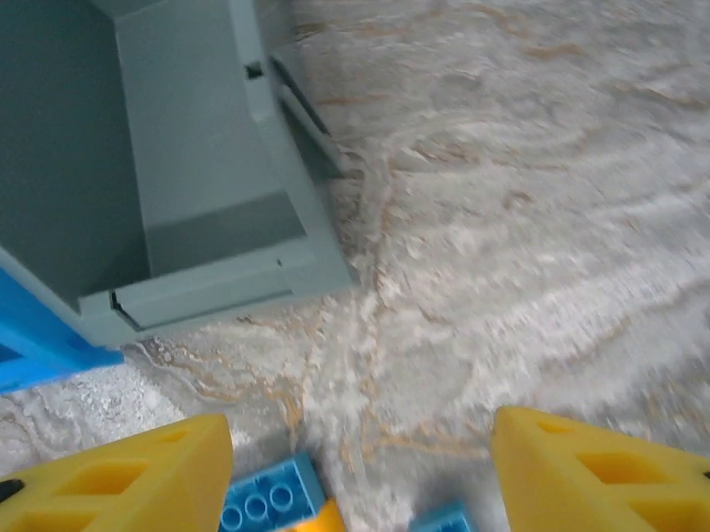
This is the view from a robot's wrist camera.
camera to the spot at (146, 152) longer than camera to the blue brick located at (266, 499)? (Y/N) Y
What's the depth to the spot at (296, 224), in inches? 10.5 in from the camera.
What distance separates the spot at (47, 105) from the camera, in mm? 221 mm.
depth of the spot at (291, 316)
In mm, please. About 265 mm from the camera.
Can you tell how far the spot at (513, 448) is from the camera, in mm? About 82 mm from the camera.
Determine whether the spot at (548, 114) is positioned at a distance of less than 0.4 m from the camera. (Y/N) Y
